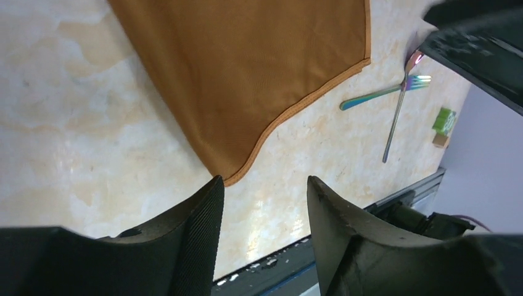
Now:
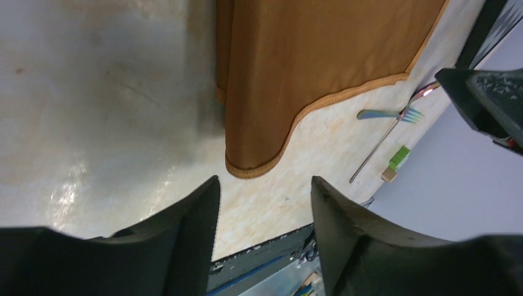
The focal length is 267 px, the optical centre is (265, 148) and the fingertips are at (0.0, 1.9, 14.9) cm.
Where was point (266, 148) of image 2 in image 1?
[235, 164]
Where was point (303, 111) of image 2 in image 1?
[269, 127]
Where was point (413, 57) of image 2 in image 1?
[364, 44]
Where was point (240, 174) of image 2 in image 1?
[225, 183]
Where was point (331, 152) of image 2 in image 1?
[332, 143]
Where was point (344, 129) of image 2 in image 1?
[333, 122]
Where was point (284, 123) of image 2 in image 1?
[249, 142]
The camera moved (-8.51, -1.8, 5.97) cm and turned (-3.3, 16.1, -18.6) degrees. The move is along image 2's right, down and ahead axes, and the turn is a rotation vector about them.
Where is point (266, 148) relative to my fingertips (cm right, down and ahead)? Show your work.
Same point in image 1: (235, 164)
Lens distortion: small
Without the rotation = (235, 164) rotated by (3.3, -16.1, 18.6) degrees = (154, 125)
Shift in x = 154 − 266 = -112 px
Pixels from centre = 154 − 265 = -111 px
Depth = (focal length × move right − pixels from centre × move ahead) / shift = (267 × (-8.51) − (-111) × 5.97) / (-112) = (-2272.17 − (-662.67)) / (-112) = -1609.5 / (-112) = 14.4 cm
Right of the camera = (x − centre x) × depth / focal length = (266 − 265) × 14.4 / 267 = 0.1 cm
Down from the camera = (y − centre y) × depth / focal length = (148 − 148) × 14.4 / 267 = 0.0 cm
From the fingertips = (right, down, depth) − fingertips = (0.1, 0.0, 14.4) − (0.0, 1.9, 14.9) = (0.1, -1.9, -0.5) cm
Between the fingers? maybe
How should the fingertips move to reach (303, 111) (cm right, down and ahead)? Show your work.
Same point in image 1: (269, 127)
Lens distortion: small
Without the rotation = (269, 127) rotated by (3.3, -16.1, 18.6) degrees = (203, 101)
Shift in x = 203 − 303 = -100 px
Pixels from centre = 203 − 265 = -62 px
Depth = (focal length × move right − pixels from centre × move ahead) / shift = (267 × (-8.51) − (-62) × 5.97) / (-100) = (-2272.17 − (-370.14)) / (-100) = -1902.03 / (-100) = 19.0 cm
Right of the camera = (x − centre x) × depth / focal length = (303 − 265) × 19.0 / 267 = 2.7 cm
Down from the camera = (y − centre y) × depth / focal length = (111 − 148) × 19.0 / 267 = -2.6 cm
From the fingertips = (right, down, depth) − fingertips = (2.7, -2.6, 19.0) − (0.0, 1.9, 14.9) = (2.7, -4.5, 4.1) cm
Between the fingers? no
